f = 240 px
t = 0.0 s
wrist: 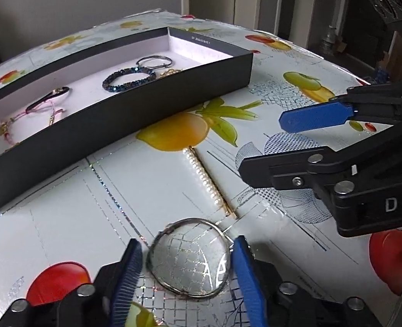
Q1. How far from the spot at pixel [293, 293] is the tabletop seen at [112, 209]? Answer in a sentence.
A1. Going straight from the tabletop seen at [112, 209] to the spot at pixel [293, 293] covers 4.5in.

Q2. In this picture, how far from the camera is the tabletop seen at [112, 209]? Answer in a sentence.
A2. The tabletop seen at [112, 209] appears at a camera distance of 5.5in.

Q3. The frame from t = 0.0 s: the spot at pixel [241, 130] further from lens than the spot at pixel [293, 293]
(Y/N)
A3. Y.

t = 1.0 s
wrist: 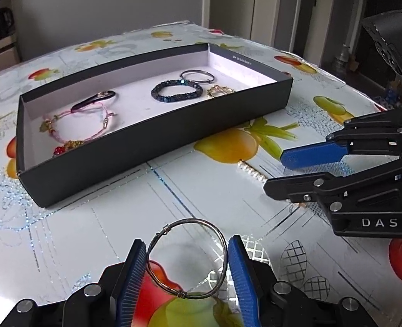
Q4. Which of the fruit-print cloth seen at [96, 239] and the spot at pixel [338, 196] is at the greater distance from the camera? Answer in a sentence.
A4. Depth comparison of the fruit-print cloth seen at [96, 239] and the spot at pixel [338, 196]: the farther is the fruit-print cloth seen at [96, 239].

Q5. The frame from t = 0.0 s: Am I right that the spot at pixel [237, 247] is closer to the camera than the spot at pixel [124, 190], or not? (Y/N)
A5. Y.

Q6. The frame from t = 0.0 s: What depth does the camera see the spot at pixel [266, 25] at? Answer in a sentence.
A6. Seen from the camera, the spot at pixel [266, 25] lies at a depth of 84.9in.

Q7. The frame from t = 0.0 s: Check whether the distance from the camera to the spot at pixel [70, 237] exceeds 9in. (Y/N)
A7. N.

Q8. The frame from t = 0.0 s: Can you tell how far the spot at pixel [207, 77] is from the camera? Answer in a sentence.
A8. In camera coordinates, the spot at pixel [207, 77] has a depth of 8.3in.

